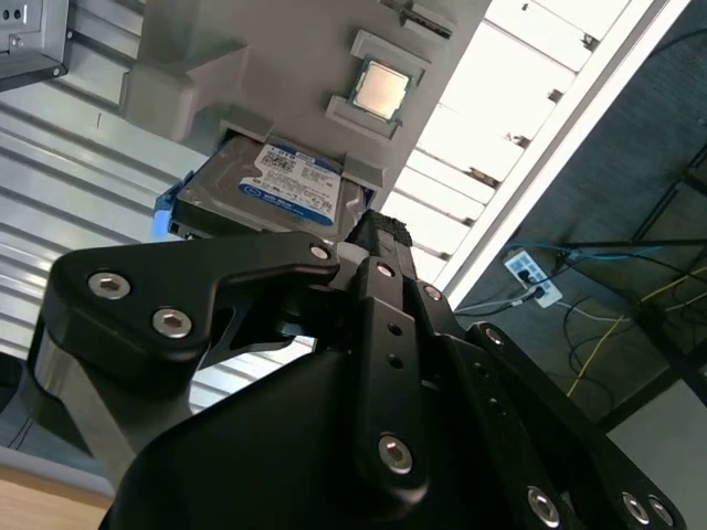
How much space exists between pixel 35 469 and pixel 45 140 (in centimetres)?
88.7

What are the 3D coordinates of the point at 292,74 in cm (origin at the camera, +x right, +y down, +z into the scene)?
(-4.4, -13.9, 32.2)

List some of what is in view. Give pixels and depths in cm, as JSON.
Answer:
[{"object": "ribbed aluminium table", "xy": [520, 99], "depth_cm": 33.3}]

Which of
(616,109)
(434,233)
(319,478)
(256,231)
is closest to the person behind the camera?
(319,478)

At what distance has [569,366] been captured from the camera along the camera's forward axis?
5.197 feet

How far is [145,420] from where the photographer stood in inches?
2.72

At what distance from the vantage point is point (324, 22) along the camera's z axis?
0.996 ft

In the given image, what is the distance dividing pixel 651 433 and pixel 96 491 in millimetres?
1742

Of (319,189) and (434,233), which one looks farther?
(434,233)

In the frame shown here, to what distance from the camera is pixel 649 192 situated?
1.232m

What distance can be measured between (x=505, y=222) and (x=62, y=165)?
0.390m

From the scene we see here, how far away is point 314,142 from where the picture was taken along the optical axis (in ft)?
1.140

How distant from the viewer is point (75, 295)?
70 millimetres

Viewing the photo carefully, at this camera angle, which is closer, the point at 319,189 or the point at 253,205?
the point at 253,205

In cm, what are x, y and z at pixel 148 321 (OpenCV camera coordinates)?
(-3.3, 1.0, 7.2)

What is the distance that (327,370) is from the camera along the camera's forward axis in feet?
0.288

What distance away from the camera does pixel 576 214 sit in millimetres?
1277

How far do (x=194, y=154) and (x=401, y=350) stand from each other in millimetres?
327
